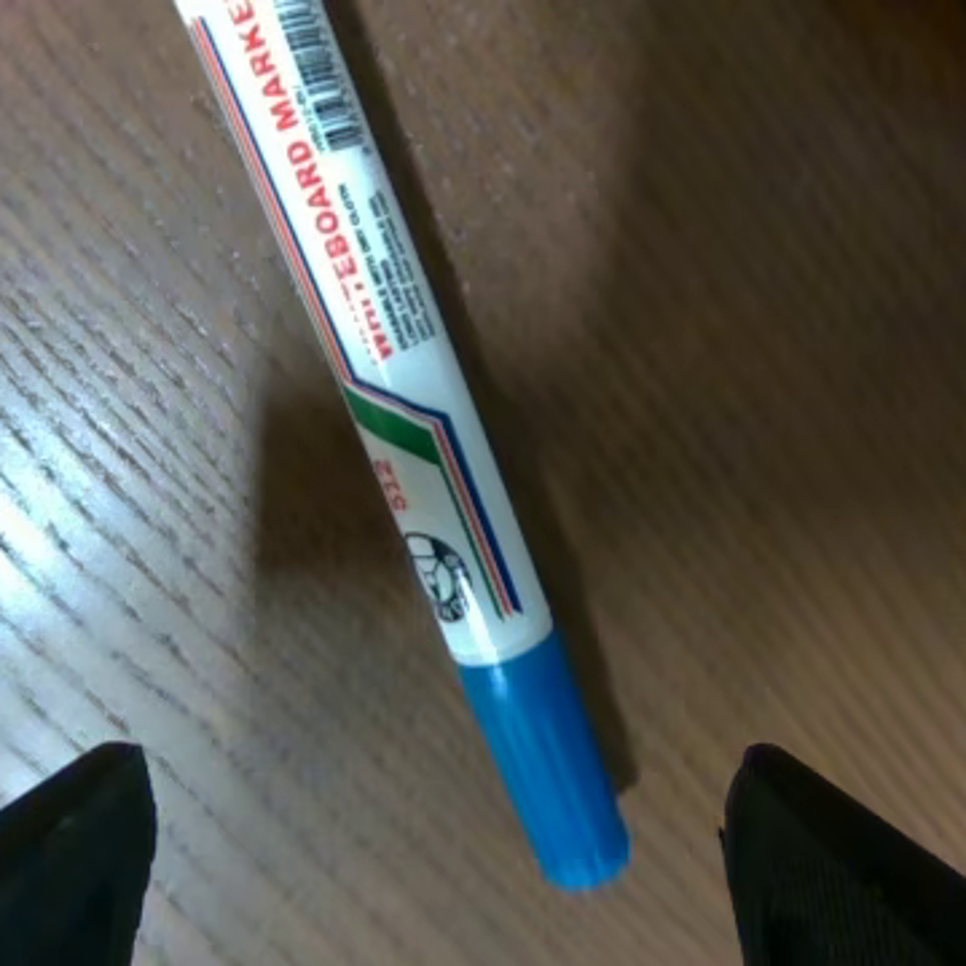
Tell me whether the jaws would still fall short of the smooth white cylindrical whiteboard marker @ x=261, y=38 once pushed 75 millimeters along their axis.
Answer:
no
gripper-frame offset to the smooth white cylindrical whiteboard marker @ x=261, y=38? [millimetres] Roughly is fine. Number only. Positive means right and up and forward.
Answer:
[-18, 74, 37]
